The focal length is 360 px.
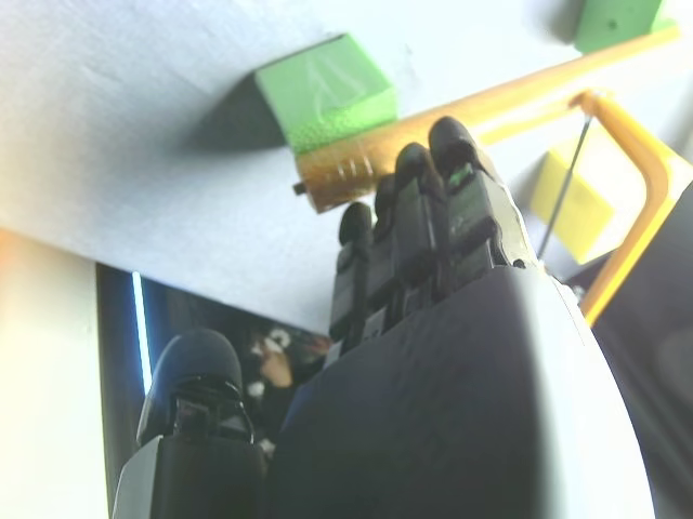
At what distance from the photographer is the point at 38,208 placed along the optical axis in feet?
0.688

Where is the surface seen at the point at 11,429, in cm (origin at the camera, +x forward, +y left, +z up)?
(37.2, 38.8, -16.6)

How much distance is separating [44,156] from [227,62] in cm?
11.3

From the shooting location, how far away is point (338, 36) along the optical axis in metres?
0.207

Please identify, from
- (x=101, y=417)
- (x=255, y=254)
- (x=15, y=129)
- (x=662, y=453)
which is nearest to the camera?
(x=15, y=129)

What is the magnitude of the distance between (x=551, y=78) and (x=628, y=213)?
234mm

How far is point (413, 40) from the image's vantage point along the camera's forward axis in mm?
228

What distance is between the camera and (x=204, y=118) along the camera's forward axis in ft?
0.697

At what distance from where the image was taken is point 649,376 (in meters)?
0.773

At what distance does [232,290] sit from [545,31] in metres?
0.345

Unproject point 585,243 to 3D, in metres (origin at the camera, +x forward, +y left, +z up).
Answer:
(0.396, -0.239, 0.036)

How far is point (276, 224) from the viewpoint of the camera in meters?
0.307

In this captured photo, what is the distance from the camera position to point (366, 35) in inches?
8.39

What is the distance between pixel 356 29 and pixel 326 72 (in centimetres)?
4.6

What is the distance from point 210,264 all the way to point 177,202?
75 mm

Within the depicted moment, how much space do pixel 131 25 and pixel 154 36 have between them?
0.033 feet

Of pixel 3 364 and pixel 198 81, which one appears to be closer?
pixel 198 81

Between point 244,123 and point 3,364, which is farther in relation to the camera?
point 3,364

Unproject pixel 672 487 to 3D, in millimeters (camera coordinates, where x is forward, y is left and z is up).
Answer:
(691, -602, -421)

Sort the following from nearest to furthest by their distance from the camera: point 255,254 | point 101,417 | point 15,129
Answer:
point 15,129
point 255,254
point 101,417

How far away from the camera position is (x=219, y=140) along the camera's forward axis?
0.227 meters

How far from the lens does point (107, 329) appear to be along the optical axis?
0.531m

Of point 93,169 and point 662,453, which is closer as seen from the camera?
point 93,169
